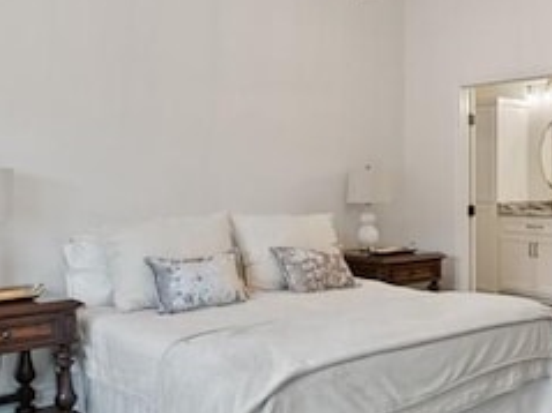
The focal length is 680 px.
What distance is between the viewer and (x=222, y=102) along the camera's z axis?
4558mm

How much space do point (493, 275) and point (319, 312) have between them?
430cm

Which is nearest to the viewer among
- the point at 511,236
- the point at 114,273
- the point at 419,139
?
the point at 114,273

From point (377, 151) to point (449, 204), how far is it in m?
0.71

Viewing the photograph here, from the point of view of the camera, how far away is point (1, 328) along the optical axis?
3.27 meters

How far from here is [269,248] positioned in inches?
162

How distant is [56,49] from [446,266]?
3187 mm

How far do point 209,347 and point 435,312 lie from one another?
104 cm

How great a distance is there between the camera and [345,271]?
13.3 feet

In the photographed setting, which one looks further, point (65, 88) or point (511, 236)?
point (511, 236)

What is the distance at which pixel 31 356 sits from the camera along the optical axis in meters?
3.89

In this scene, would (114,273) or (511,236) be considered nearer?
(114,273)

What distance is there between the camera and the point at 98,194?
413 centimetres

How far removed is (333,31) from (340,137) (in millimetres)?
799

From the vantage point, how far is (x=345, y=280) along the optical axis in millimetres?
4006

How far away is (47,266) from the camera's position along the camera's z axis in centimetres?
397

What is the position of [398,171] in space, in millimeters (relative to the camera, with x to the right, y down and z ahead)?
(1038, -290, 5593)

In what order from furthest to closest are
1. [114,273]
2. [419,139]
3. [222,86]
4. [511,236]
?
[511,236], [419,139], [222,86], [114,273]

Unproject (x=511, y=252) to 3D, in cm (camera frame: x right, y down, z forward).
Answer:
(248, 48, 689)

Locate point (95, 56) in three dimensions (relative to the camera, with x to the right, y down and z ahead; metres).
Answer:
(-1.01, -0.87, 4.09)

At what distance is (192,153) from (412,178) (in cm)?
198

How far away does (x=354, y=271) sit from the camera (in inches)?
196
